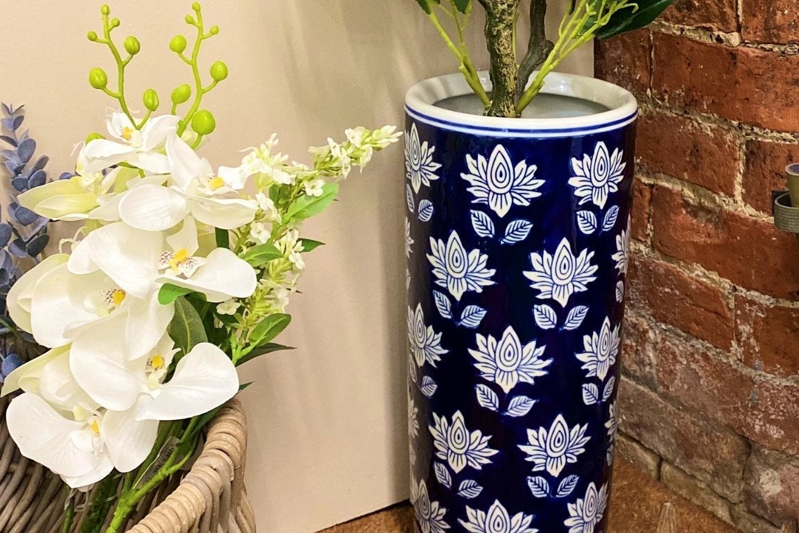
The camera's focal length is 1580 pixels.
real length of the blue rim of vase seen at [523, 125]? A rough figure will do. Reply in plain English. 0.18 m or so.
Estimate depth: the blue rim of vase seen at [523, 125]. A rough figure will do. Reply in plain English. Depth: 1.18 m.
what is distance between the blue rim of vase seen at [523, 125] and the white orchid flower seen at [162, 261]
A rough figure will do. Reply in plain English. The distance is about 0.29 m.
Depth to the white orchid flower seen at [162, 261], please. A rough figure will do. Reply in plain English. Its depth is about 1.06 m.
